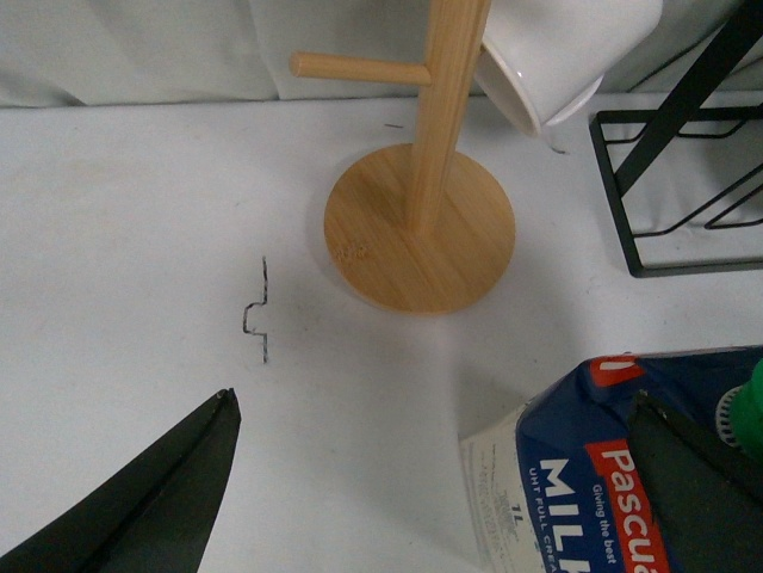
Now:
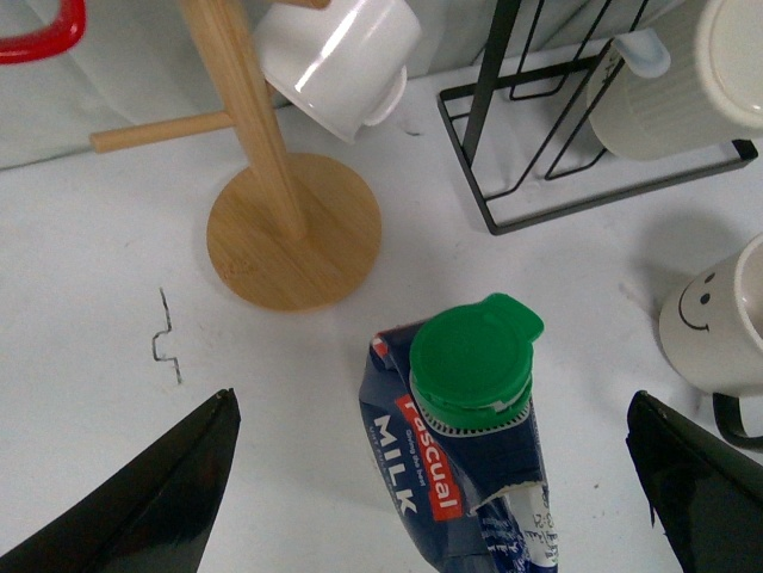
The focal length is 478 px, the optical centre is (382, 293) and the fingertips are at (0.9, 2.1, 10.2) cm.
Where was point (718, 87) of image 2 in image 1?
out of view
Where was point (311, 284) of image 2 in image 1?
[429, 286]
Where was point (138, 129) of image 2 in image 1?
[339, 60]
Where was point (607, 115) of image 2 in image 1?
out of view
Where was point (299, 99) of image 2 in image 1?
[509, 66]
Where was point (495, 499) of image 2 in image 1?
out of view
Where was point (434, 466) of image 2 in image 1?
[636, 541]
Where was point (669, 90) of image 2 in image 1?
out of view
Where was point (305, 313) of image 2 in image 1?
[416, 316]
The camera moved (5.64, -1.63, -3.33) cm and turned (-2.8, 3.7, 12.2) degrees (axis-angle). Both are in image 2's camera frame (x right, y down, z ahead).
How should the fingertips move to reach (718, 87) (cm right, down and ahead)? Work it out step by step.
Same point in image 1: out of view, so can't triangulate
Estimated depth: about 21.8 cm
Right of the camera: about 15.5 cm
Down from the camera: about -9.5 cm
Offset = (right, down, depth) - fingertips = (15.5, -9.5, 21.8) - (0.9, 2.1, 10.2) = (14.6, -11.6, 11.6) cm
Between the fingers? no
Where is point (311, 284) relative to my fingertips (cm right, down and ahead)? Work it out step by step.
Same point in image 1: (429, 286)
Lens distortion: small
With the camera's turn undone = (429, 286) rotated by (2.8, -3.7, -12.2) degrees = (393, 256)
Parallax in x = 393 - 311 = 82 px
Pixels from centre = 393 - 382 = 11 px
Depth = (focal length * move right - pixels from centre * move ahead) / parallax = (478 * 5.64 - 11 * (-3.33)) / 82 = (2695.92 - (-36.63)) / 82 = 2732.55 / 82 = 33.3 cm
Right of the camera = (x - centre x) * depth / focal length = (311 - 382) * 33.3 / 478 = -4.9 cm
Down from the camera = (y - centre y) * depth / focal length = (284 - 293) * 33.3 / 478 = -0.6 cm
Offset = (right, down, depth) - fingertips = (-4.9, -0.6, 33.3) - (0.9, 2.1, 10.2) = (-5.8, -2.7, 23.1) cm
Between the fingers? no
